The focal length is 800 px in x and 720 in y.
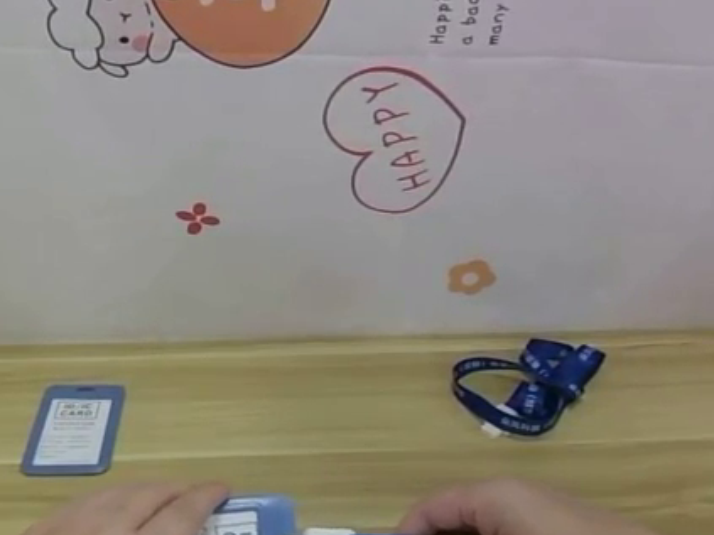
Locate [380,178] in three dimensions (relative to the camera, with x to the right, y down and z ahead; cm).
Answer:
(1.8, -8.0, 66.5)

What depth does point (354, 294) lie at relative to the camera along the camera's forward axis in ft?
2.435

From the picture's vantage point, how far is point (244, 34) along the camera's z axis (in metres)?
0.572

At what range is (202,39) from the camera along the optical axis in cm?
57.0

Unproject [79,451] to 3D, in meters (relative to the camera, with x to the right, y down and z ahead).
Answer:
(-0.220, 0.161, 0.611)

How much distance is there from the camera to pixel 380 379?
2.328 feet

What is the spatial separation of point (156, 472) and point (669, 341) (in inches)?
19.93

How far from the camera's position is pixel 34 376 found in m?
0.688

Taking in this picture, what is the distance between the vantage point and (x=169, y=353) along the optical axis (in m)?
0.729

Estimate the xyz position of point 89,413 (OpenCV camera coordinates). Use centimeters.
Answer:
(-22.4, 13.6, 64.8)

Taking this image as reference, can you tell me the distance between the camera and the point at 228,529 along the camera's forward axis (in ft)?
1.377

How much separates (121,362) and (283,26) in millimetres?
354

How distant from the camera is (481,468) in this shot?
63.5 centimetres

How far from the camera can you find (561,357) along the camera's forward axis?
0.743 metres
